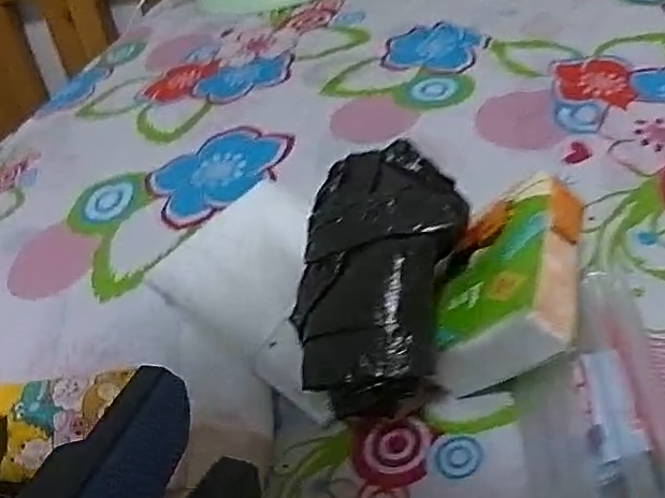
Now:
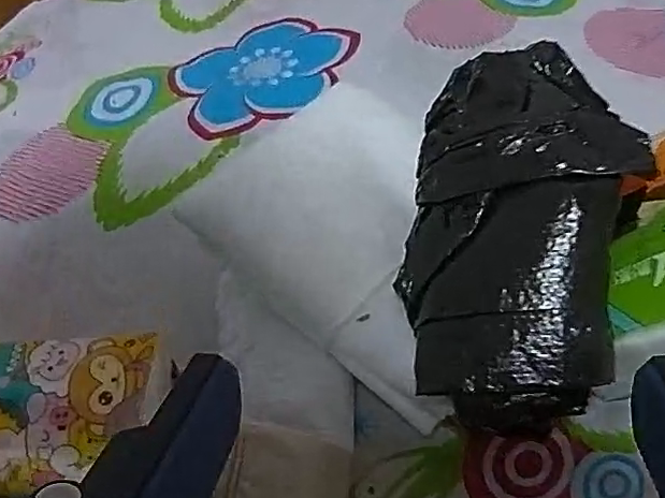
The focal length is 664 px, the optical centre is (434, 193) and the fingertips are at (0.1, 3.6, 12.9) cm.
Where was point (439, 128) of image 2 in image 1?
[321, 208]
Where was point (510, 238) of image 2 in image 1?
[357, 281]
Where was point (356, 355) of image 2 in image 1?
[269, 371]
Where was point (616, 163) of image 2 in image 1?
[429, 223]
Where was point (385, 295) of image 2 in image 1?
[286, 327]
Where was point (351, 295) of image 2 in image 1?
[264, 329]
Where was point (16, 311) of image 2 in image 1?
[38, 362]
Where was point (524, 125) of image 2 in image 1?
[369, 202]
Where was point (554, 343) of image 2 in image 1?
[387, 349]
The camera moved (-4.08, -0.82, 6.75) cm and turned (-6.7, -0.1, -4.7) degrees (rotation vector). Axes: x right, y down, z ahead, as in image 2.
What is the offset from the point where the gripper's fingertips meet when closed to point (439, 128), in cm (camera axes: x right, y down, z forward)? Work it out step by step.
Same point in image 1: (321, 208)
Lens distortion: small
Corrected for the turn = (321, 208) rotated by (6.7, 0.1, 4.7) degrees = (324, 121)
Shift in x = 324 - 439 = -115 px
Pixels from centre = 324 - 434 = -110 px
Depth = (focal length * move right - pixels from centre * move ahead) / shift = (664 * (-4.08) - (-110) * 6.75) / (-115) = (-2709.12 - (-742.5)) / (-115) = -1966.62 / (-115) = 17.1 cm
Right of the camera = (x - centre x) * depth / focal length = (439 - 434) * 17.1 / 664 = 0.1 cm
Down from the camera = (y - centre y) * depth / focal length = (128 - 193) * 17.1 / 664 = -1.7 cm
From the fingertips = (right, down, depth) - fingertips = (0.1, -1.7, 17.1) - (0.1, 3.6, 12.9) = (0.0, -5.3, 4.2) cm
Would closing now pinch that exact spot? no
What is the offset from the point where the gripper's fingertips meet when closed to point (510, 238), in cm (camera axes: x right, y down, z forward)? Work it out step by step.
Same point in image 1: (357, 281)
Lens distortion: small
Corrected for the turn = (357, 281) rotated by (6.7, 0.1, 4.7) degrees = (355, 196)
Shift in x = 355 - 510 = -155 px
Pixels from centre = 355 - 434 = -79 px
Depth = (focal length * move right - pixels from centre * move ahead) / shift = (664 * (-4.08) - (-79) * 6.75) / (-155) = (-2709.12 - (-533.25)) / (-155) = -2175.87 / (-155) = 14.0 cm
Right of the camera = (x - centre x) * depth / focal length = (510 - 434) * 14.0 / 664 = 1.6 cm
Down from the camera = (y - centre y) * depth / focal length = (238 - 193) * 14.0 / 664 = 0.9 cm
From the fingertips = (right, down, depth) - fingertips = (1.6, 0.9, 14.0) - (0.1, 3.6, 12.9) = (1.5, -2.7, 1.1) cm
Would closing now pinch that exact spot? no
